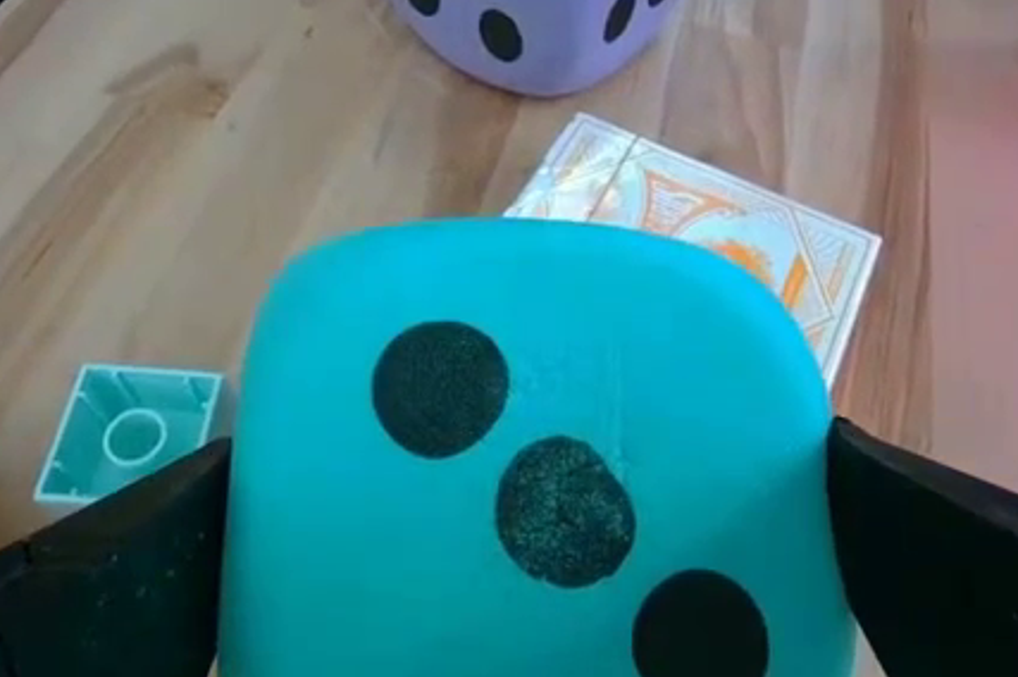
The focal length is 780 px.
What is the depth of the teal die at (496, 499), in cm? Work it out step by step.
Physical size: about 7.3 cm
Edges: (230, 499), (826, 499)
Size in pixels = 826 - 230 = 596 px
Distance from the camera = focal length * physical size / size in pixels = 780 * 7.3 / 596 = 9.6 cm
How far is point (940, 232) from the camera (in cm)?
17.4
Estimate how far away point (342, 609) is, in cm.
8.9
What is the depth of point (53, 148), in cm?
17.9
